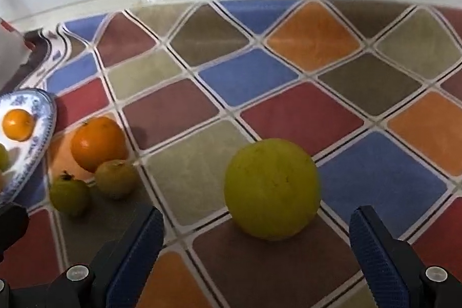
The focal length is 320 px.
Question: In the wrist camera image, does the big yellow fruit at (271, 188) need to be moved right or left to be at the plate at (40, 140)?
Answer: left

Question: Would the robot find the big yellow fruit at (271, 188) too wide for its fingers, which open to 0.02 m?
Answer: yes

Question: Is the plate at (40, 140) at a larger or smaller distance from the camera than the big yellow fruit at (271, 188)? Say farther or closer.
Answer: farther

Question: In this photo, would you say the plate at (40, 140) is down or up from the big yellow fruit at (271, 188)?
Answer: up

